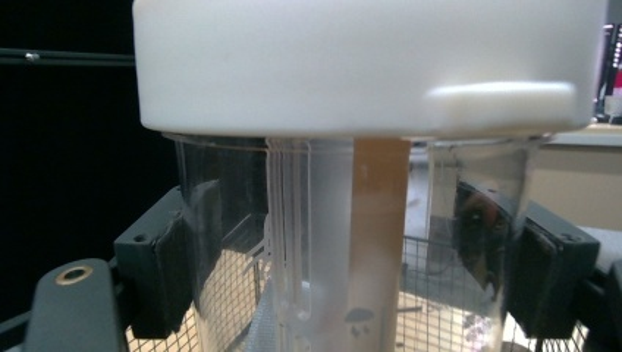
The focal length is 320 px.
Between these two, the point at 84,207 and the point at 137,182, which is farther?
the point at 137,182

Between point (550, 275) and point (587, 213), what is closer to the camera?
point (550, 275)

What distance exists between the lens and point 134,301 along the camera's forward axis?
0.241 ft

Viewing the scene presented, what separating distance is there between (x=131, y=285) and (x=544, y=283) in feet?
0.31

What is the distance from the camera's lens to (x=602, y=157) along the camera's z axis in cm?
121.1

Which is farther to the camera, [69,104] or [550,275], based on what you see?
[69,104]

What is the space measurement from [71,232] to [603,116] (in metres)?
2.04

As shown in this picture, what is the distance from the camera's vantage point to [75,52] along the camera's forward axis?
0.93 meters

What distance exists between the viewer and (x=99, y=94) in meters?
1.03

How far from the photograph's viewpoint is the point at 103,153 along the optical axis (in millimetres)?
1055

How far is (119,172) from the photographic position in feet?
3.69

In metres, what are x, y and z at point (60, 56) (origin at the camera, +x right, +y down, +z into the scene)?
(-0.702, -0.336, 0.890)

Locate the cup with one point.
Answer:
[345, 242]

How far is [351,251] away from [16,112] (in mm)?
1066

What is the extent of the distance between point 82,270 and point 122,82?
1262mm

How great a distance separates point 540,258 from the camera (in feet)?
0.24

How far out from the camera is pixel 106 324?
2.14 inches

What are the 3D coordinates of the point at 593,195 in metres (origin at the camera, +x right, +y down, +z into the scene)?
(1.125, 0.080, 1.258)
